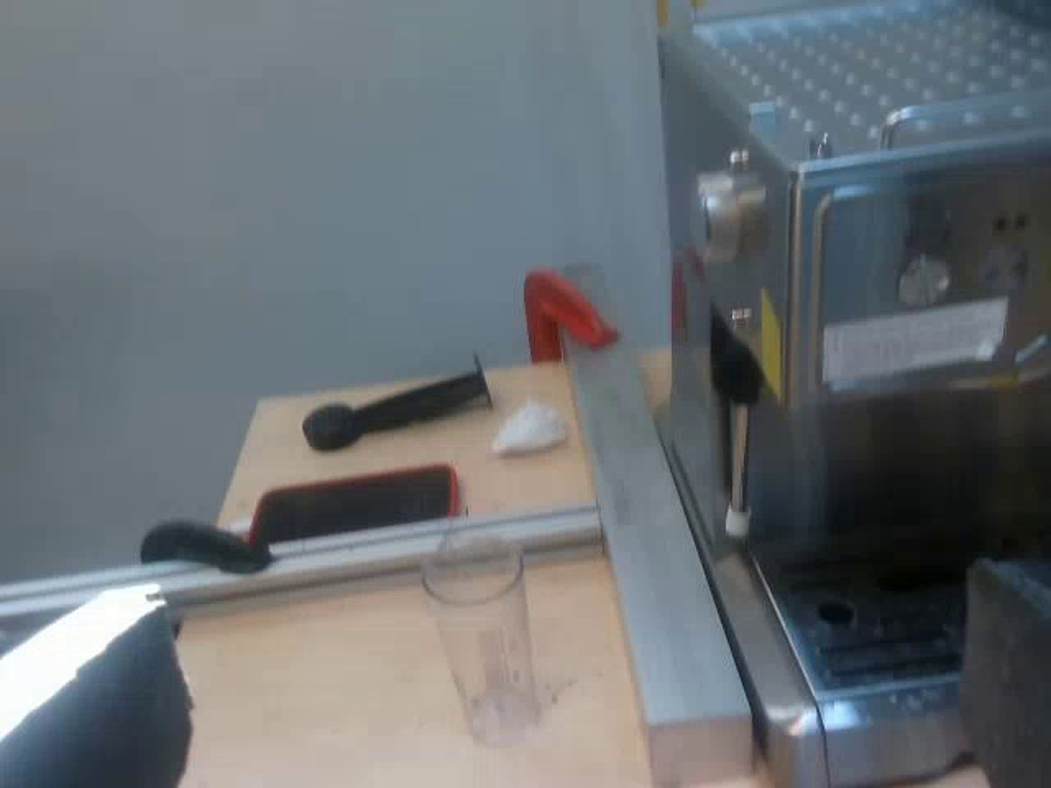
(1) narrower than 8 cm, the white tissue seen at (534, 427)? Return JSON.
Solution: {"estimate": true}
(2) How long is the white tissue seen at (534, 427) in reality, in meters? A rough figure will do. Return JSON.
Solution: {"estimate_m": 0.05}
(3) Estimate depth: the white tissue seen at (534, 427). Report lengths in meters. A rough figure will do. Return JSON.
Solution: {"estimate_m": 0.77}
